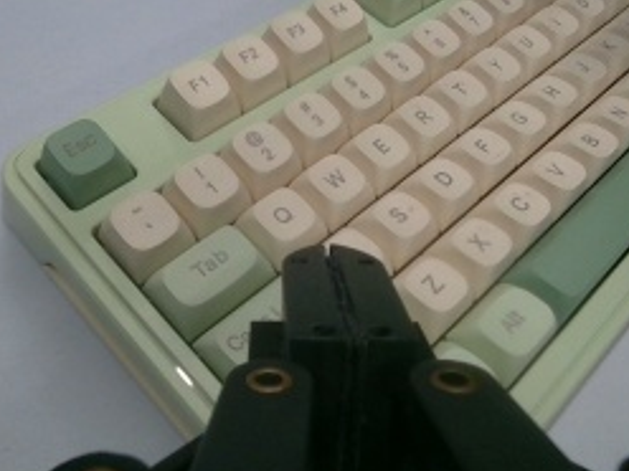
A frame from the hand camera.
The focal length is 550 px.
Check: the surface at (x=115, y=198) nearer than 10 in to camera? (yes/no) Yes
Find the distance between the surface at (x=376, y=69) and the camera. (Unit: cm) 17.4 cm
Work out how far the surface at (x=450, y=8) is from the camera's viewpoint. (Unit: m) 0.194 m
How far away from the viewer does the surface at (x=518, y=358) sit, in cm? 12.8 cm
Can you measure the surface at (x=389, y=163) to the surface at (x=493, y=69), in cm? 5.7 cm
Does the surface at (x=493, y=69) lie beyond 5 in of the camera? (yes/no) Yes
